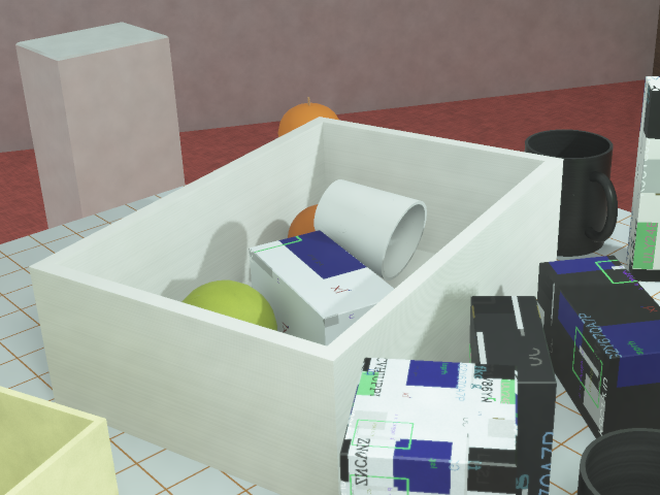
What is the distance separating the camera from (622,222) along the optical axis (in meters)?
1.031

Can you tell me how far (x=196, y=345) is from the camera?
2.136 feet

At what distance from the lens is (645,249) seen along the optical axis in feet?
2.939

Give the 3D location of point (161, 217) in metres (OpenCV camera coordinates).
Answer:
(-0.137, -0.025, 0.810)

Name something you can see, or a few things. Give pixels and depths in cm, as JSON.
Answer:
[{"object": "cup", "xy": [372, 225], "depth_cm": 80.5}, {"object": "mug", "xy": [581, 188], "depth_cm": 93.2}, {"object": "box", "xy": [615, 347], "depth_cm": 67.3}]

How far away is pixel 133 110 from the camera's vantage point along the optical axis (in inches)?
74.11

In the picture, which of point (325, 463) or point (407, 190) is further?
point (407, 190)

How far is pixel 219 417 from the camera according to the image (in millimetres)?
667

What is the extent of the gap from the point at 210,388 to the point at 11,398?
0.447ft

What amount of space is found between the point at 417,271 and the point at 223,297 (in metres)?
0.151

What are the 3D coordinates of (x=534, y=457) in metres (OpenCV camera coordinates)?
(0.106, 0.109, 0.508)

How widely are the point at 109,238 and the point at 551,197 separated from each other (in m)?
0.380

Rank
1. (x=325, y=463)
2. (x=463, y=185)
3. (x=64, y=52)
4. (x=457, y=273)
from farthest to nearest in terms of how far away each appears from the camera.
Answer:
(x=64, y=52), (x=463, y=185), (x=457, y=273), (x=325, y=463)

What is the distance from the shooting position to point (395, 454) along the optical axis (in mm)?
401

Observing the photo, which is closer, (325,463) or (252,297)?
(325,463)

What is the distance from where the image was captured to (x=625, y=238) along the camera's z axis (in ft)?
3.264

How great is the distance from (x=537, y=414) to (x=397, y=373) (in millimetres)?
89

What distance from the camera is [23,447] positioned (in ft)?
1.920
